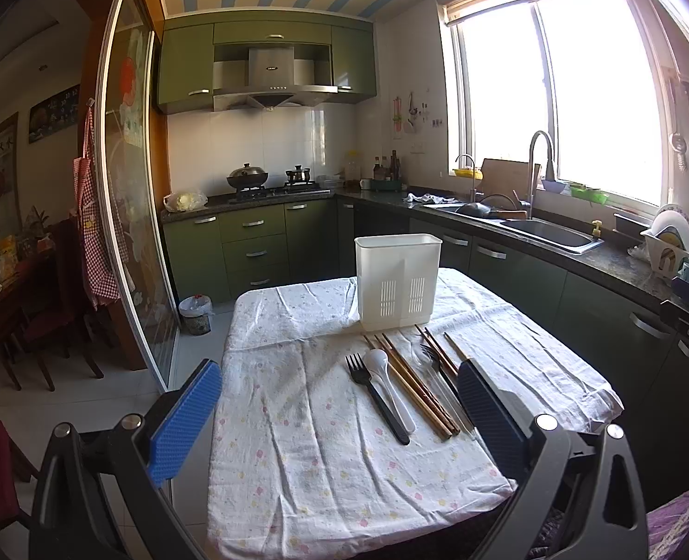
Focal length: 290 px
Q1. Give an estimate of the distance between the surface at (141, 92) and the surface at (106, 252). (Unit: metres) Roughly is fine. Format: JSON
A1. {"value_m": 1.0}

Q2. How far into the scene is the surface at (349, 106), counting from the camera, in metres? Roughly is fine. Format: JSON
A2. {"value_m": 2.4}

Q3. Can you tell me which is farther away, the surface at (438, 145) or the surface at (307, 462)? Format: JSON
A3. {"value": "surface at (438, 145)"}

